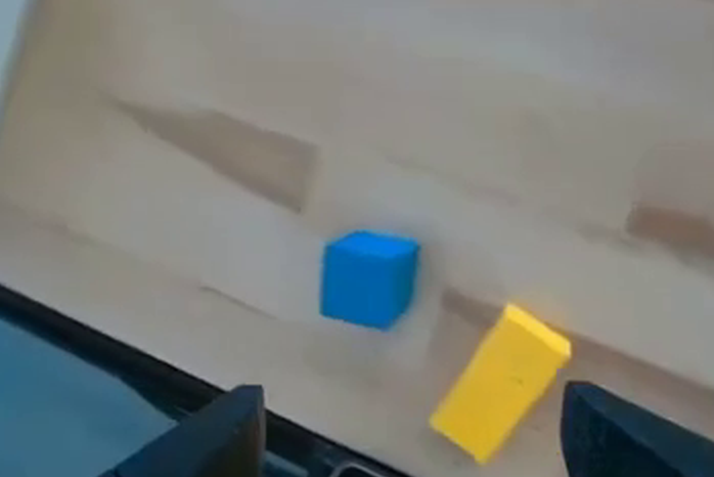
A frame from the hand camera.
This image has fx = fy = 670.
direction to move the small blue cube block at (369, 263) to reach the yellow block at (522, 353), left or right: right
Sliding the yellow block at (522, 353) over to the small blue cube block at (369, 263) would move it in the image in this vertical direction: up.
